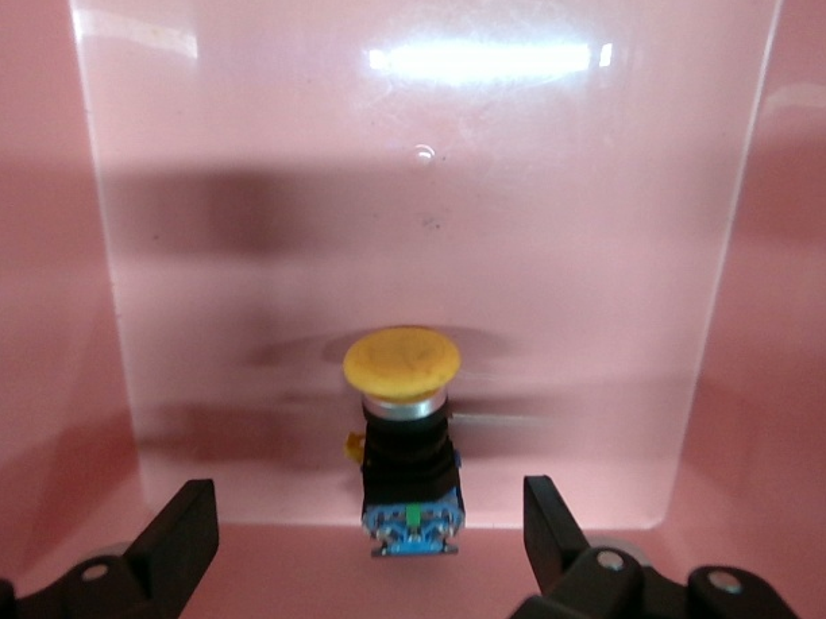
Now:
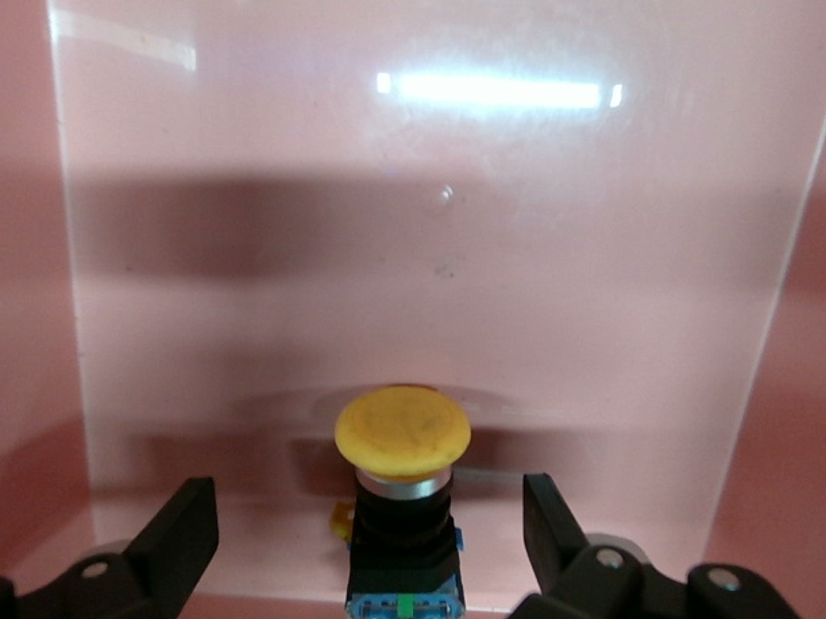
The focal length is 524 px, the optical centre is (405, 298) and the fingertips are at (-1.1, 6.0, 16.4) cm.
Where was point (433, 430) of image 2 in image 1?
[427, 359]
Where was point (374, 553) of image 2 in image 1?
[383, 469]
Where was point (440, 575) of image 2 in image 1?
[442, 486]
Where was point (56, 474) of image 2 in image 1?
[104, 439]
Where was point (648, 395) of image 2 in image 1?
[617, 337]
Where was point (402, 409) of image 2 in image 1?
[400, 344]
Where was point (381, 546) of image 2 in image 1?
[389, 464]
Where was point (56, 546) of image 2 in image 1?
[107, 510]
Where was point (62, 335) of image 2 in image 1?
[103, 308]
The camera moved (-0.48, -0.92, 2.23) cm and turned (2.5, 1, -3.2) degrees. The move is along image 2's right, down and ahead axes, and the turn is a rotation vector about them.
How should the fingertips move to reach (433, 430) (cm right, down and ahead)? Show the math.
Same point in image 1: (427, 359)
Lens distortion: small
Without the rotation = (427, 359) rotated by (-2.5, -1, 3.2) degrees = (414, 383)
Shift in y = 383 - 430 = -47 px
Pixels from centre = 383 - 298 = 85 px
Depth = (focal length * move down - pixels from centre * move ahead) / shift = (524 * (-0.92) - 85 * 2.23) / (-47) = (-482.08 - 189.55) / (-47) = -671.63 / (-47) = 14.3 cm
Right of the camera = (x - centre x) * depth / focal length = (433 - 405) * 14.3 / 524 = 0.8 cm
Down from the camera = (y - centre y) * depth / focal length = (430 - 298) * 14.3 / 524 = 3.6 cm
From the fingertips = (right, down, depth) - fingertips = (0.8, 3.6, 14.3) - (-1.1, 6.0, 16.4) = (1.9, -2.4, -2.1) cm
Between the fingers? no
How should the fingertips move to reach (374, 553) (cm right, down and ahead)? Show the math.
Same point in image 1: (383, 469)
Lens distortion: small
Without the rotation = (383, 469) rotated by (-2.5, -1, 3.2) degrees = (363, 493)
Shift in y = 493 - 553 = -60 px
Pixels from centre = 493 - 298 = 195 px
Depth = (focal length * move down - pixels from centre * move ahead) / shift = (524 * (-0.92) - 195 * 2.23) / (-60) = (-482.08 - 434.85) / (-60) = -916.93 / (-60) = 15.3 cm
Right of the camera = (x - centre x) * depth / focal length = (374 - 405) * 15.3 / 524 = -0.9 cm
Down from the camera = (y - centre y) * depth / focal length = (553 - 298) * 15.3 / 524 = 7.4 cm
From the fingertips = (right, down, depth) - fingertips = (-0.9, 7.4, 15.3) - (-1.1, 6.0, 16.4) = (0.2, 1.4, -1.1) cm
Between the fingers? maybe
